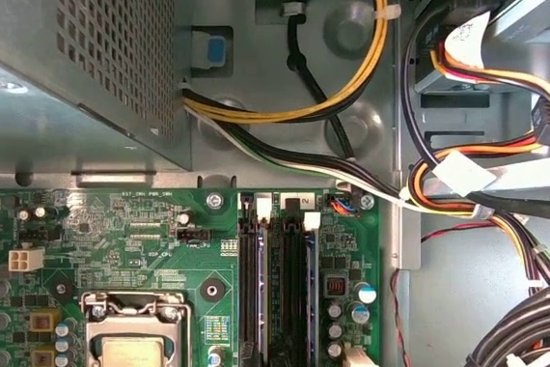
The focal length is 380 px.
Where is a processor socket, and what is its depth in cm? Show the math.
Location: (129, 363)
Endpoints: (85, 356), (190, 351)
Apparent size = √((190 − 85)² + (356 − 351)²) = 105 px
True size ≈ 5.0 cm
Depth = focal length × true size / apparent size = 380 × 5.0 / 105 = 18.1 cm
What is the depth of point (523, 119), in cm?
18.5
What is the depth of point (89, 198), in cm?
18.8
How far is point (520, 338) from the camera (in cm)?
13.0
